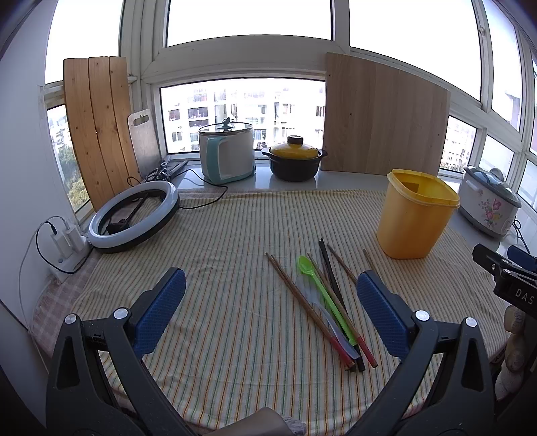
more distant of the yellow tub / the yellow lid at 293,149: The yellow lid
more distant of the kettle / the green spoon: The kettle
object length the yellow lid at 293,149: 12.1 centimeters
